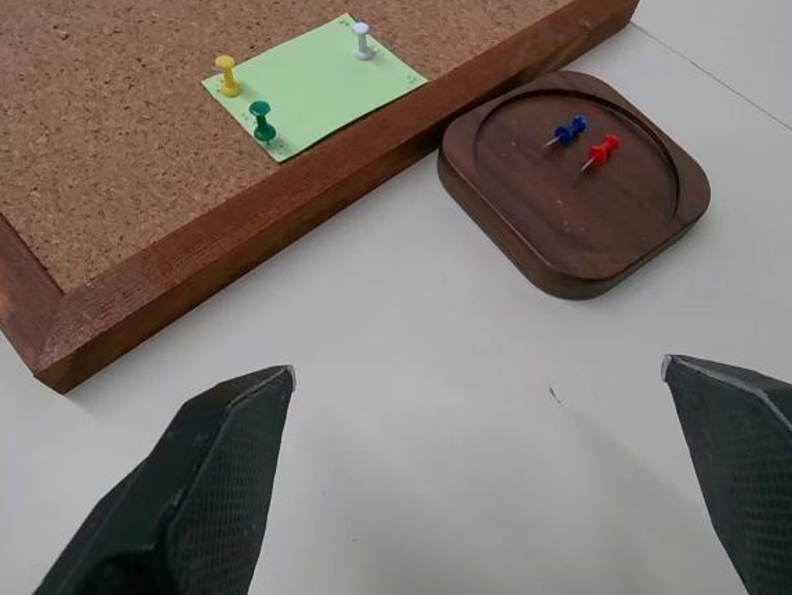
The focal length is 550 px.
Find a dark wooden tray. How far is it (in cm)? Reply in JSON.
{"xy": [547, 245], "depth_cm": 19.1}
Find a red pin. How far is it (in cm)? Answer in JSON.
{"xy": [600, 152], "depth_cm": 21.1}
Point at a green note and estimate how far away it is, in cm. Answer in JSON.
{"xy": [315, 84], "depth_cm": 21.1}
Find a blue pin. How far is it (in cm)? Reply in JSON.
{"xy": [563, 133], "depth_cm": 21.2}
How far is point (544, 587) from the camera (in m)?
0.15
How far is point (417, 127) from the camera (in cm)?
20.4
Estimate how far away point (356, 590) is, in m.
0.14
